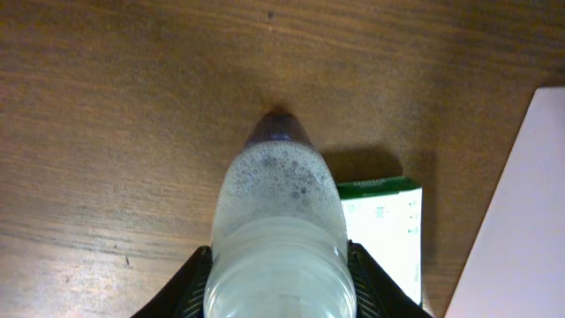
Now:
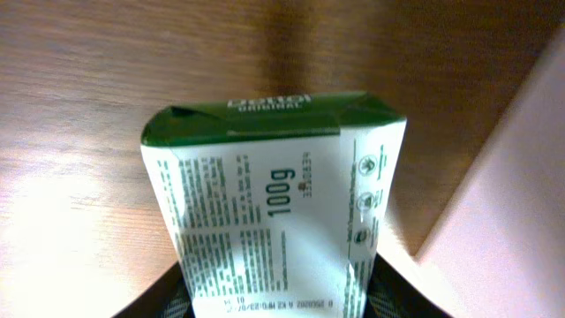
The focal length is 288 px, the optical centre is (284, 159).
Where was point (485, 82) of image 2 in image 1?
[464, 219]
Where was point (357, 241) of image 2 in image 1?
moved
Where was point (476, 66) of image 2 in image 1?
[458, 212]
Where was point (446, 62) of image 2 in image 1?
[442, 210]
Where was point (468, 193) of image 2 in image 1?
[466, 280]
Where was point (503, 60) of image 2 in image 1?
[471, 209]
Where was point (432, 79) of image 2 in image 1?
[436, 218]
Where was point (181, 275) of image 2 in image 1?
on the gripper
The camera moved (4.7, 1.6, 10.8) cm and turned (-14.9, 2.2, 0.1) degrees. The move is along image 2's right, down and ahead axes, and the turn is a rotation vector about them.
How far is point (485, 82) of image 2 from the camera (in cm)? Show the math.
In image 1: (464, 219)
Lens distortion: small
Without the rotation = (464, 219) rotated by (14.9, -2.2, -0.1) degrees = (446, 142)
Parallax in y = 142 − 82 = 60 px
Pixels from centre = 142 − 159 = -17 px
Depth = (focal length × move down − pixels from centre × move ahead) / parallax = (288 × 1.6 − (-17) × 10.8) / 60 = (460.8 − (-183.6)) / 60 = 644.4 / 60 = 10.7 cm
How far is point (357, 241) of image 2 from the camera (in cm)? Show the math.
In image 1: it moved, so can't triangulate
Estimated depth ≈ 6.6 cm
